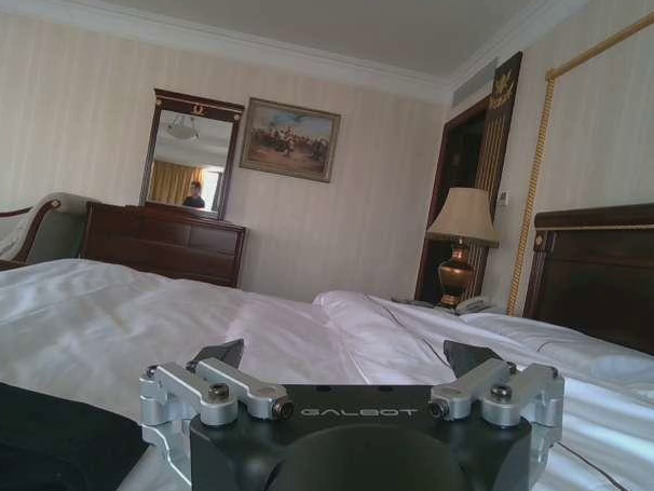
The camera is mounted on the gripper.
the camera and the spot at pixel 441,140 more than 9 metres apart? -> no
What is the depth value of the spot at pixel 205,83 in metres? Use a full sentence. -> The z-distance from the camera to the spot at pixel 205,83 is 3.63 metres.
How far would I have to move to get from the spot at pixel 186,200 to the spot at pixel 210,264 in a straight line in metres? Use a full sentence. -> The spot at pixel 186,200 and the spot at pixel 210,264 are 0.73 metres apart.
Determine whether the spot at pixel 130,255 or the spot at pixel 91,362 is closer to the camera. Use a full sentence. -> Checking the spot at pixel 130,255 against the spot at pixel 91,362, the one with less depth is the spot at pixel 91,362.
